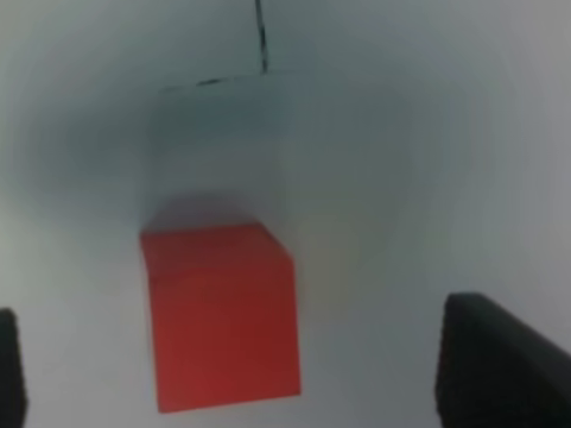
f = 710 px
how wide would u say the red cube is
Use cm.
approximately 4.0 cm
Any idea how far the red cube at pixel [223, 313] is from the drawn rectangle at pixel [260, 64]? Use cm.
approximately 7.9 cm
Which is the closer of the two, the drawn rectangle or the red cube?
the red cube
